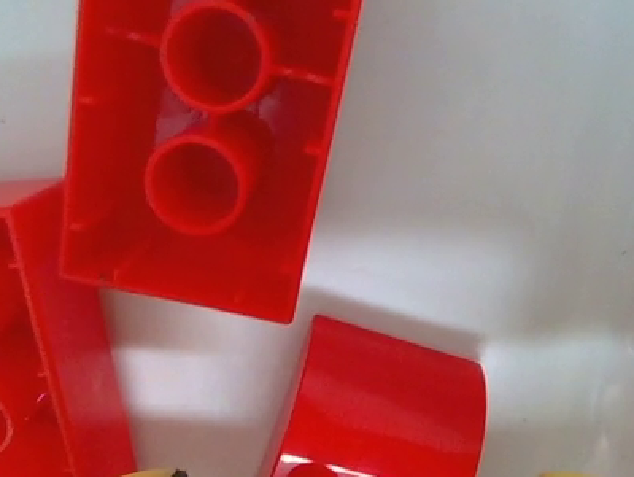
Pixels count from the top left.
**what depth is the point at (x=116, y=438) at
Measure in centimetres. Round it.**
11 centimetres.

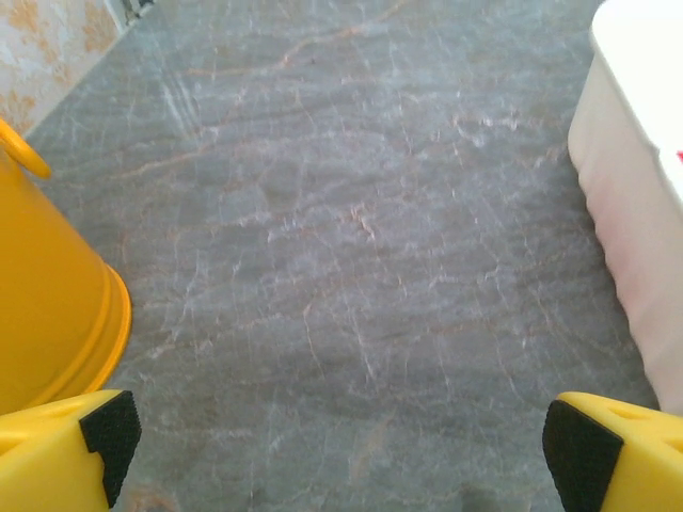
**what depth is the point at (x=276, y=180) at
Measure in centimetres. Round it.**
22 centimetres.

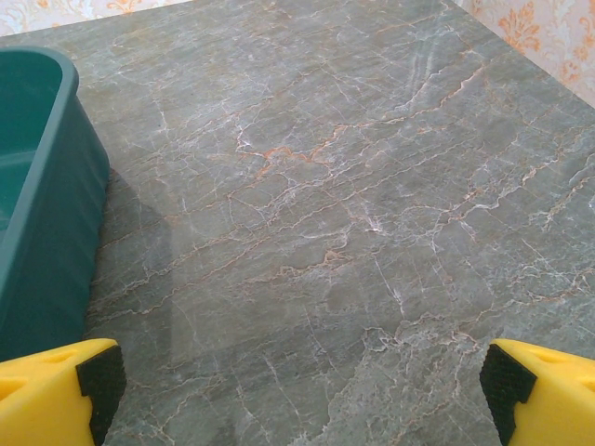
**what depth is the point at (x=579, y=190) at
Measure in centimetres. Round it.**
19 centimetres.

